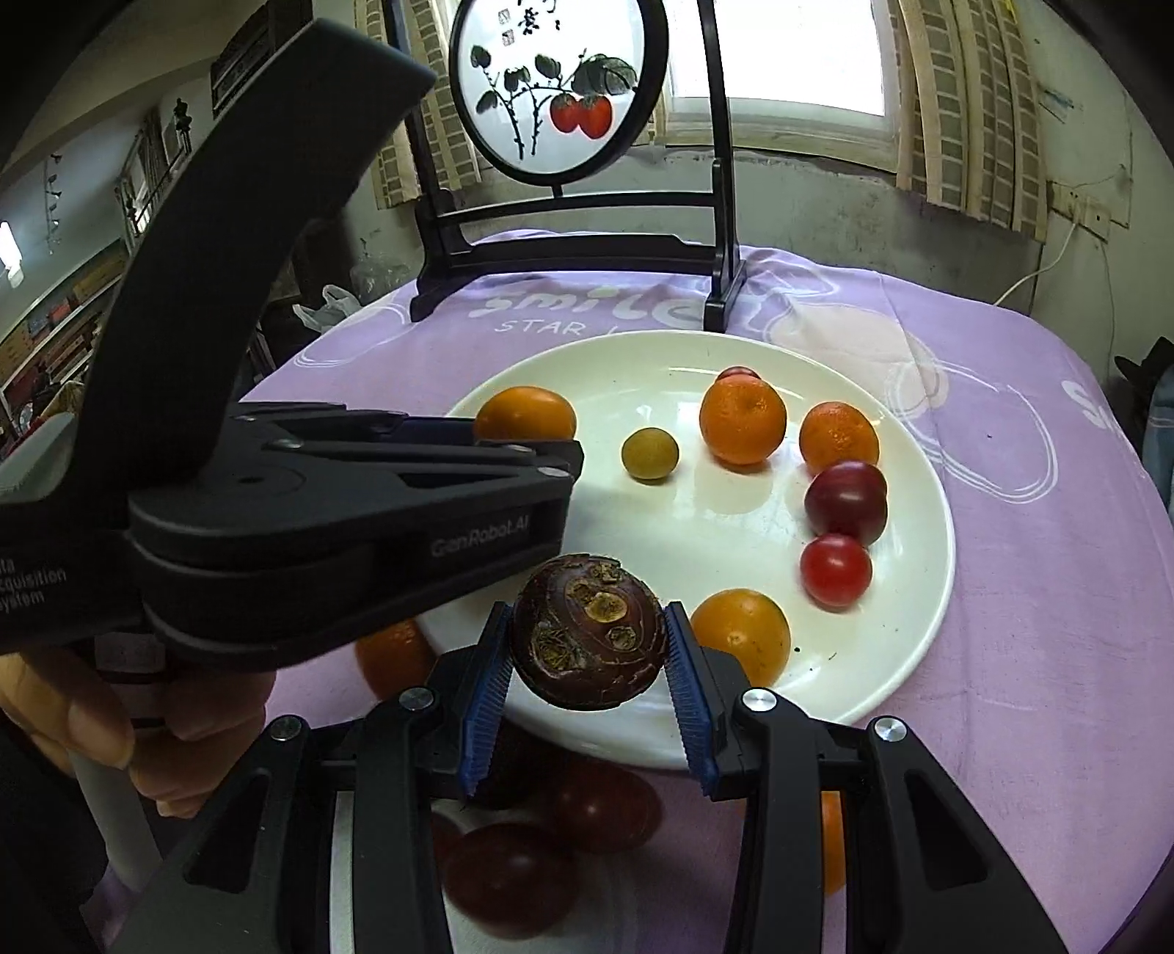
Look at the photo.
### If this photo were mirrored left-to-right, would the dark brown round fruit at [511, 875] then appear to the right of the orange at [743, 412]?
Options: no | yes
yes

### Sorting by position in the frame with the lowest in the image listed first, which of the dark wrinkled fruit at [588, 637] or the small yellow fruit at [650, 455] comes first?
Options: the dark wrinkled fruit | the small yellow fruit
the dark wrinkled fruit

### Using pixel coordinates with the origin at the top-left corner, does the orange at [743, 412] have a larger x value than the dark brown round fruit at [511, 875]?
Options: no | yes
yes

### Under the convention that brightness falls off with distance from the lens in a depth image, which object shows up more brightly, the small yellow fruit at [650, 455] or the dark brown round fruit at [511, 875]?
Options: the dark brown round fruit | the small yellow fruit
the dark brown round fruit

